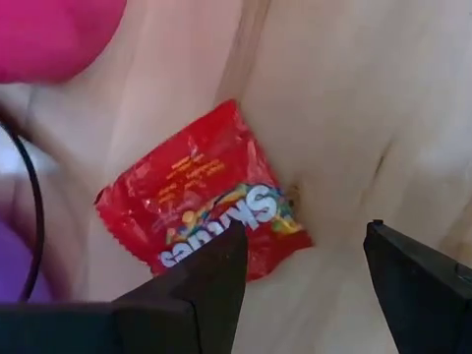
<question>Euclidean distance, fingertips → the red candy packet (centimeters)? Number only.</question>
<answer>5.3</answer>
